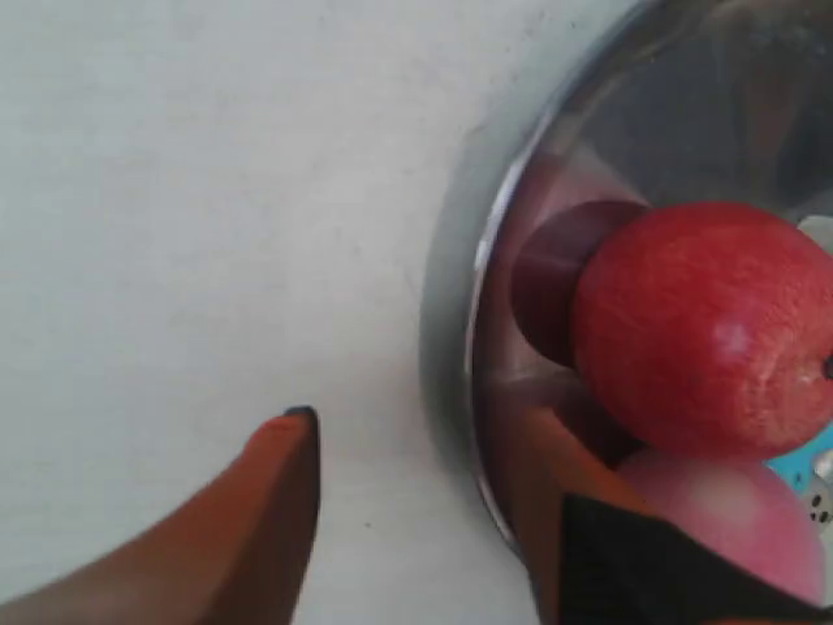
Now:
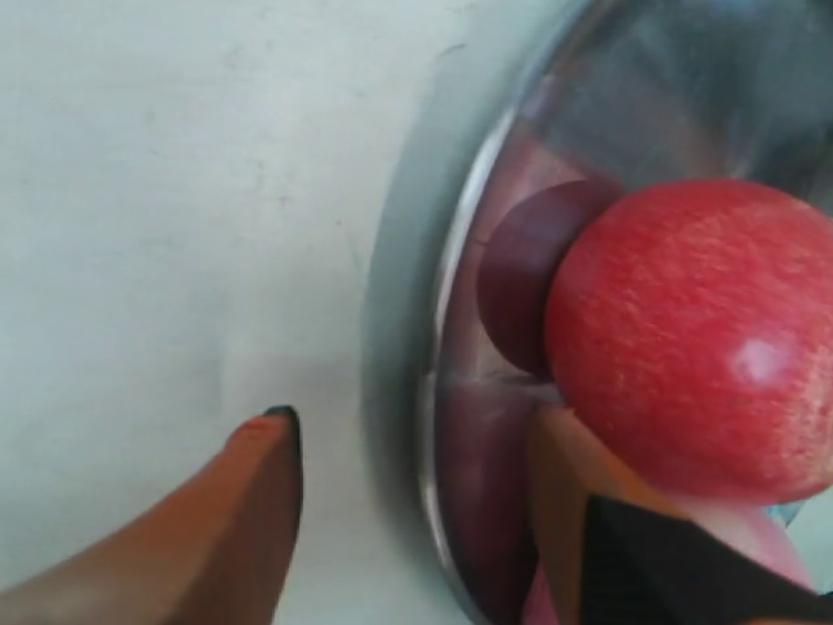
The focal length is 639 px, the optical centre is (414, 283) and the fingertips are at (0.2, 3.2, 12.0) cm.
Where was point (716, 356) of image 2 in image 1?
[679, 345]
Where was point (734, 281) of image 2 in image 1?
[693, 288]
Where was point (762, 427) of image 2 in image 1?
[717, 398]
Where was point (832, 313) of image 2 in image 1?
[769, 307]
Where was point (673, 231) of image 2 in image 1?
[651, 250]
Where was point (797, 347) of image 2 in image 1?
[741, 335]
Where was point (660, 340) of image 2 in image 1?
[639, 335]
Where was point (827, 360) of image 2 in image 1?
[766, 344]
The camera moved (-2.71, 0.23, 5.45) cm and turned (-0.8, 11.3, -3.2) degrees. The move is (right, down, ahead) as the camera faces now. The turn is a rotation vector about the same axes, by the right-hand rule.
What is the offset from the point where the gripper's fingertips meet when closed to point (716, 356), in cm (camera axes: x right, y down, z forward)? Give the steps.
In image 1: (679, 345)
Lens distortion: small
With the camera's turn undone = (679, 345) rotated by (0.8, -11.3, 3.2) degrees = (537, 343)
Disparity in x = 537 − 716 = -179 px
Pixels from centre = 537 − 414 = 123 px
Depth = (focal length × move right − pixels from centre × move ahead) ÷ disparity = (639 × (-2.71) − 123 × 5.45) ÷ (-179) = (-1731.69 − 670.35) ÷ (-179) = -2402.04 ÷ (-179) = 13.4 cm
Right of the camera = (x − centre x) × depth ÷ focal length = (716 − 414) × 13.4 ÷ 639 = 6.3 cm
Down from the camera = (y − centre y) × depth ÷ focal length = (356 − 283) × 13.4 ÷ 639 = 1.5 cm
From the fingertips = (right, down, depth) − fingertips = (6.3, 1.5, 13.4) − (0.2, 3.2, 12.0) = (6.1, -1.7, 1.4) cm
Would closing now pinch that exact spot? no
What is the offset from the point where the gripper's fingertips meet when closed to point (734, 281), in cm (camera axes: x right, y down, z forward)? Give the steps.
In image 1: (693, 288)
Lens distortion: small
With the camera's turn undone = (693, 288) rotated by (0.8, -11.3, 3.2) degrees = (553, 290)
Disparity in x = 553 − 734 = -181 px
Pixels from centre = 553 − 414 = 139 px
Depth = (focal length × move right − pixels from centre × move ahead) ÷ disparity = (639 × (-2.71) − 139 × 5.45) ÷ (-181) = (-1731.69 − 757.55) ÷ (-181) = -2489.24 ÷ (-181) = 13.8 cm
Right of the camera = (x − centre x) × depth ÷ focal length = (734 − 414) × 13.8 ÷ 639 = 6.9 cm
Down from the camera = (y − centre y) × depth ÷ focal length = (281 − 283) × 13.8 ÷ 639 = 0.0 cm
From the fingertips = (right, down, depth) − fingertips = (6.9, 0.0, 13.8) − (0.2, 3.2, 12.0) = (6.7, -3.2, 1.8) cm
Would closing now pinch that exact spot? no
